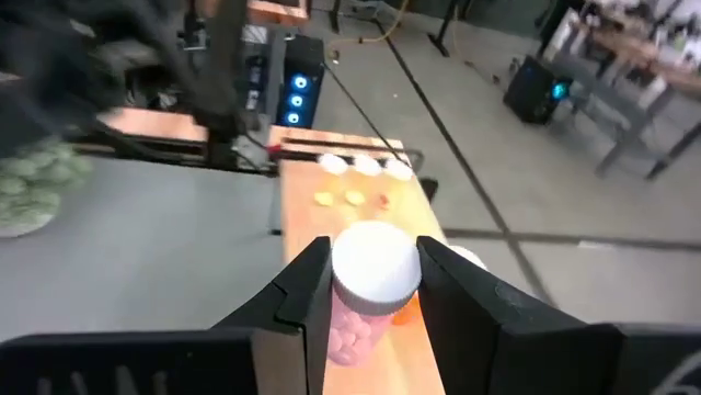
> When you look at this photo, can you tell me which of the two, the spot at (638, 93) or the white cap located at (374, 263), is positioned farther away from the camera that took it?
The spot at (638, 93)
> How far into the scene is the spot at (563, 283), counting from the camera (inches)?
68.6 in
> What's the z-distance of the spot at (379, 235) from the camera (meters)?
0.105 m
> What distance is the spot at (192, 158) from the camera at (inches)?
25.1 in
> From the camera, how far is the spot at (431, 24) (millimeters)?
4356 mm
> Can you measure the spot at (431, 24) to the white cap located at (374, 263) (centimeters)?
485.8 cm
